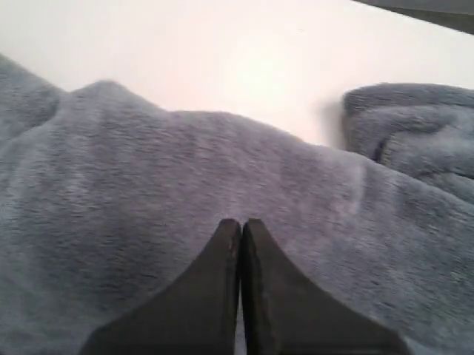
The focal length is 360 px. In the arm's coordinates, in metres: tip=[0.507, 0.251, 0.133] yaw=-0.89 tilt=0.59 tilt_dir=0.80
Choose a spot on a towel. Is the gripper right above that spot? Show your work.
Towel: at (119, 185)
Going straight down, the gripper lands at: (250, 254)
Error right in the picture ~ -0.063 m
Error up in the picture ~ 0.035 m
Picture right, in the arm's axes = (cos(yaw), sin(yaw)) = (cos(-0.89), sin(-0.89)) = (0.629, -0.777)
Picture up, in the arm's axes = (-sin(yaw), cos(yaw)) = (0.777, 0.629)
Move = error right * picture right + error up * picture up = -0.063 * (0.629, -0.777) + 0.035 * (0.777, 0.629) = (-0.012, 0.071) m
New position = tip + move = (0.507, 0.251) + (-0.012, 0.071) = (0.495, 0.322) m
Length of the move = sqrt((-0.012)**2 + 0.071**2) = 0.072 m
Lined up (within 0.02 m)? 0.072 >= 0.02, so no
